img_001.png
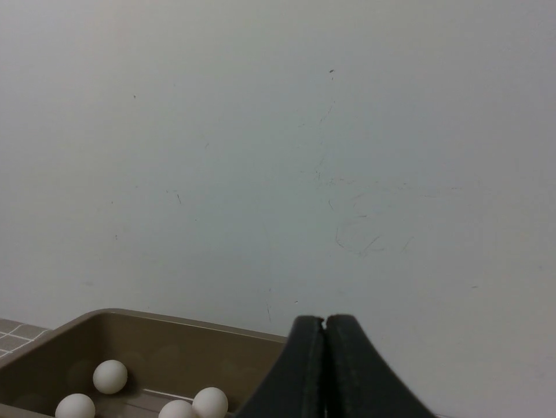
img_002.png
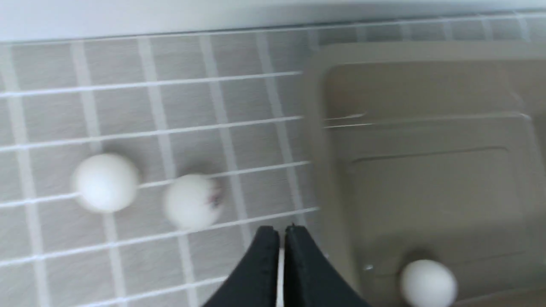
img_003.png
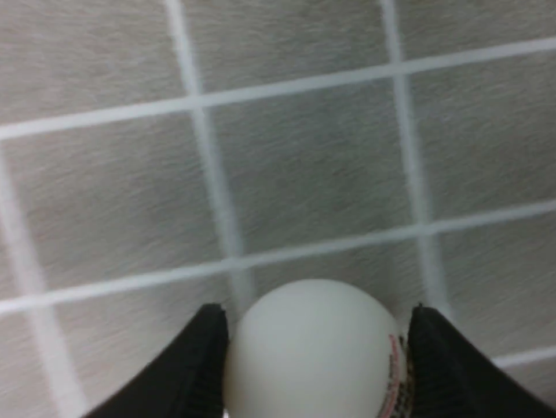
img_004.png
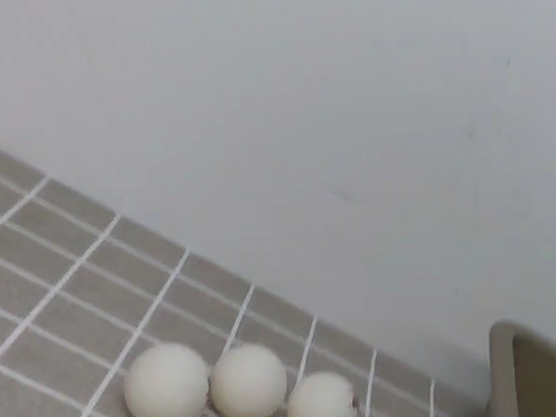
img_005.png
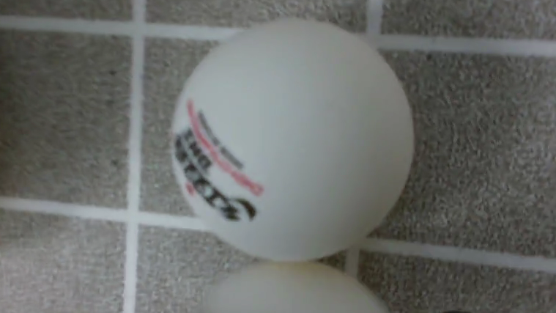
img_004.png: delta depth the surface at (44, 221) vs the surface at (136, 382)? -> 4.7 inches
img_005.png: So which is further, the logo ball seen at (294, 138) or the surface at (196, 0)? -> the surface at (196, 0)
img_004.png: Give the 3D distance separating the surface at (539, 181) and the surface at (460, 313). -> 4.3 inches
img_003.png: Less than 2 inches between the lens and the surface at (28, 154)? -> no
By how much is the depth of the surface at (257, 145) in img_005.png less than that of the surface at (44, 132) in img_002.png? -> 6.8 inches
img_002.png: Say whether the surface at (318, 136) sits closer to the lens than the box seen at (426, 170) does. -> yes
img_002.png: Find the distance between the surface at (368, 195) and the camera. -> 12.8 inches
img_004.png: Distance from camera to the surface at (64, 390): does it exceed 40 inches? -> no
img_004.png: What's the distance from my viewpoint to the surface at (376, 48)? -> 21.4 inches
